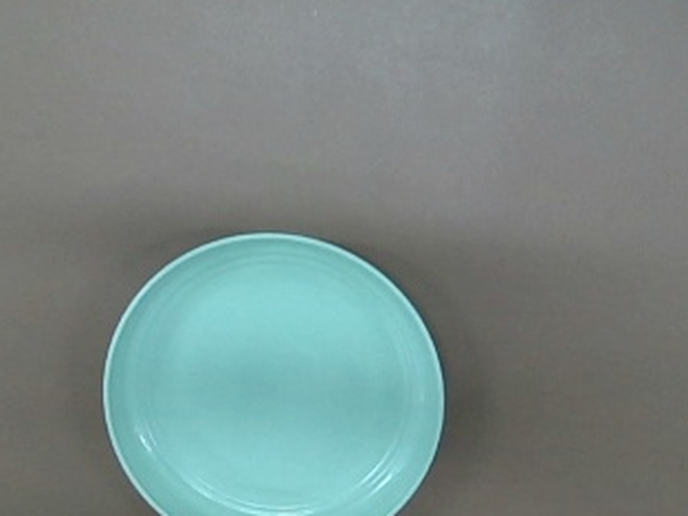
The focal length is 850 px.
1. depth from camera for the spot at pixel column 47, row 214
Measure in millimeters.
It's 501 millimeters away.
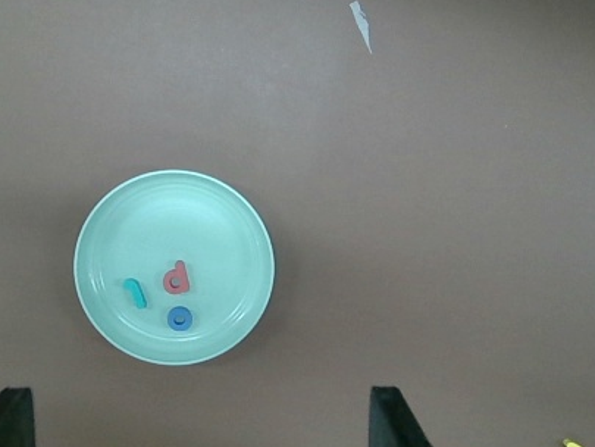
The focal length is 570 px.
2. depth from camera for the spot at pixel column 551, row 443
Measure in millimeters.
It's 673 millimeters away.
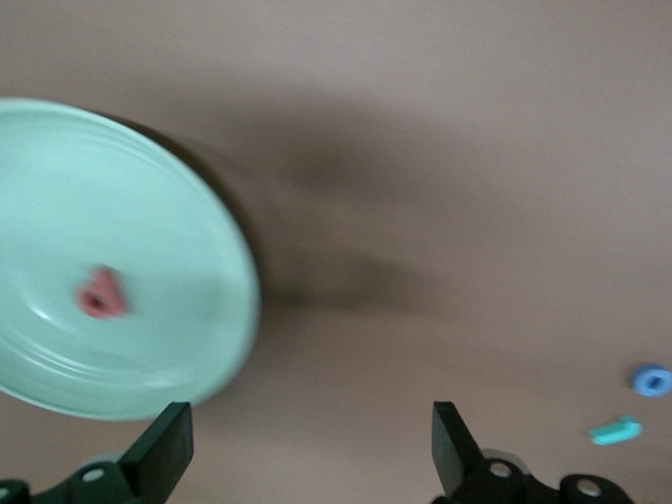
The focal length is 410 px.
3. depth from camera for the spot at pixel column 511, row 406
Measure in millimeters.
It's 303 millimeters away.
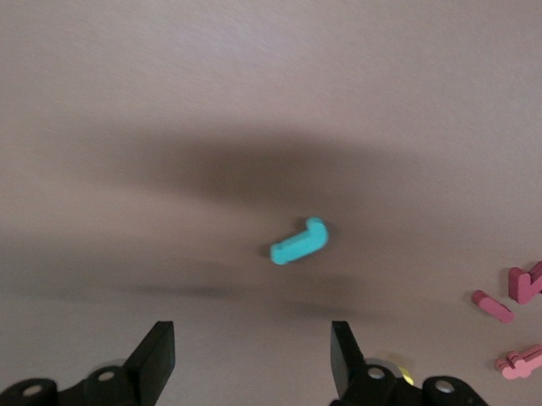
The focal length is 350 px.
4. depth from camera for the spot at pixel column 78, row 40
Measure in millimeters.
It's 153 millimeters away.
